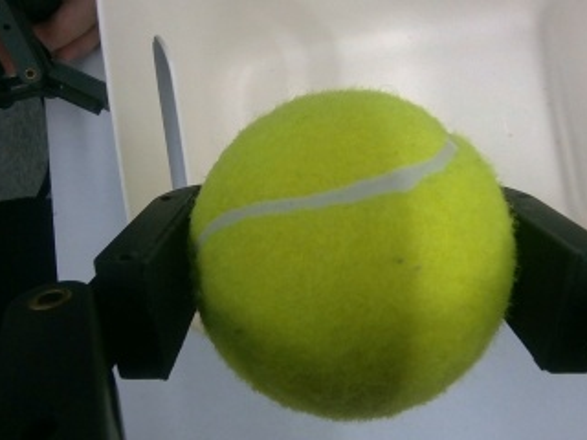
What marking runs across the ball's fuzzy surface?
a curved white line
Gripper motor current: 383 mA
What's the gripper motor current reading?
The gripper motor current is 383 mA.
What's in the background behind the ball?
a white plastic bin or tray on a pale surface
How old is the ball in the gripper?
can't tell from the photo
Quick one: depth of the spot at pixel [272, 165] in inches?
2.9 inches, roughly.
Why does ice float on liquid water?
Ice is less dense than liquid water because its molecules lock into a more open structure when it freezes.
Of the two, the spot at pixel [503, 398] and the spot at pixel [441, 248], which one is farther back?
The spot at pixel [503, 398] is the more distant one.
